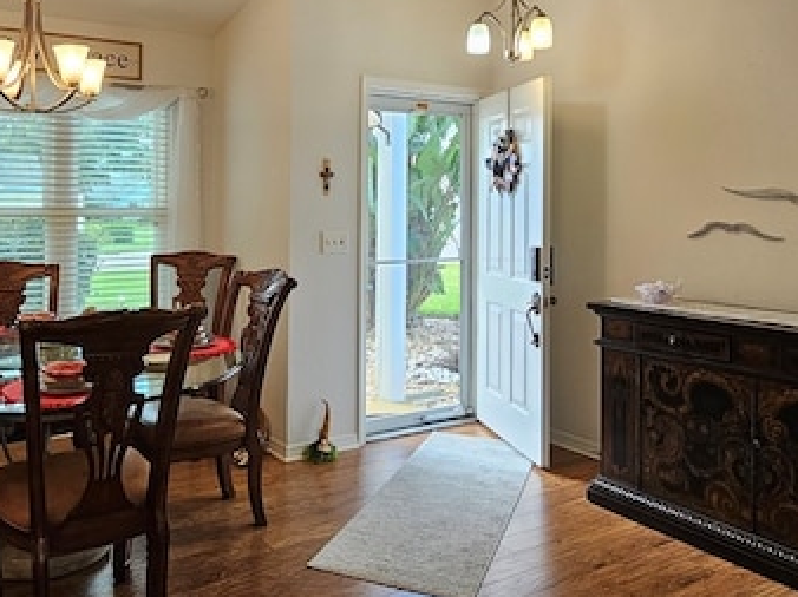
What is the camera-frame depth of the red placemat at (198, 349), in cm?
274.8
